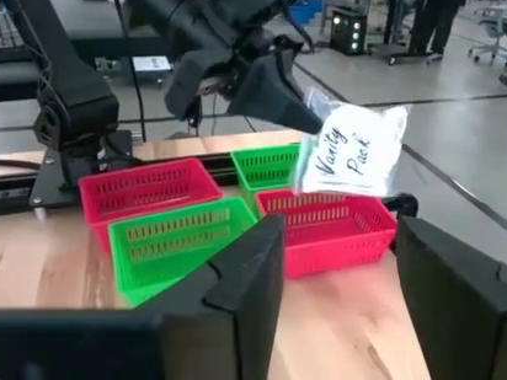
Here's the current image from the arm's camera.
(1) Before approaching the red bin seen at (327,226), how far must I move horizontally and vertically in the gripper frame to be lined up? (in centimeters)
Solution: The gripper should go 2.1cm right and 21.9cm down.
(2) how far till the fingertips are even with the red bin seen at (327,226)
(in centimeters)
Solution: The red bin seen at (327,226) is 38.1cm ahead.
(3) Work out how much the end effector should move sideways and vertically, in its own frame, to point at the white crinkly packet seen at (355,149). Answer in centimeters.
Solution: Move the gripper 3.2cm right and 5.5cm down.
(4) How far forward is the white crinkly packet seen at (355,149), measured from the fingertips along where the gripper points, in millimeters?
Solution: Approximately 228mm.
